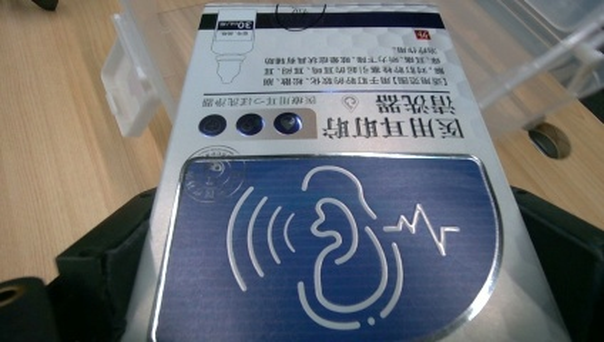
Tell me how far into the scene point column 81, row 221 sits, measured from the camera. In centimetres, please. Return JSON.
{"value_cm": 24.0}
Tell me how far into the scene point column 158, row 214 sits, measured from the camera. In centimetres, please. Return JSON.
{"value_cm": 7.0}
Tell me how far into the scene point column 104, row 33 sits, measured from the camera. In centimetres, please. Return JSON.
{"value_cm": 32.3}
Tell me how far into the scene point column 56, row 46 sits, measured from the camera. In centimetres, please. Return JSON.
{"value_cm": 30.9}
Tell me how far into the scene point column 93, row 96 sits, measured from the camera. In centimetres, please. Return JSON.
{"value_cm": 28.9}
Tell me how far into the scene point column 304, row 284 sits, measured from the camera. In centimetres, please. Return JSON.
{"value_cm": 6.3}
